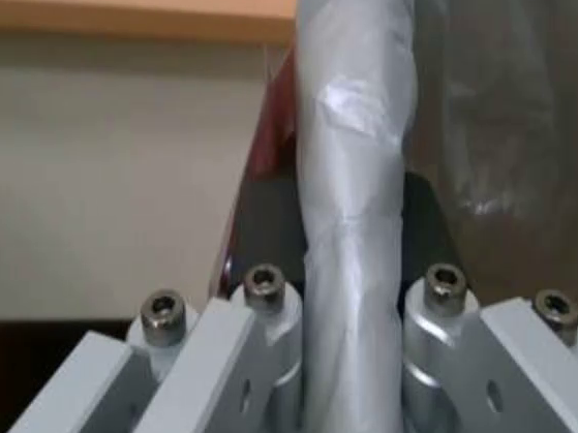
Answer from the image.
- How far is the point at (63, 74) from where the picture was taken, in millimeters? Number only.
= 285
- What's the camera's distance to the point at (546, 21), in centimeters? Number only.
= 13.1
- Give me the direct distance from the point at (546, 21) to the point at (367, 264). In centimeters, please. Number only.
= 7.7
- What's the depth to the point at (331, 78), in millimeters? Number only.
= 110
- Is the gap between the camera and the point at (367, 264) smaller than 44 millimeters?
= No
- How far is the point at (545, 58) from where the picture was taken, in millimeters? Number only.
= 138
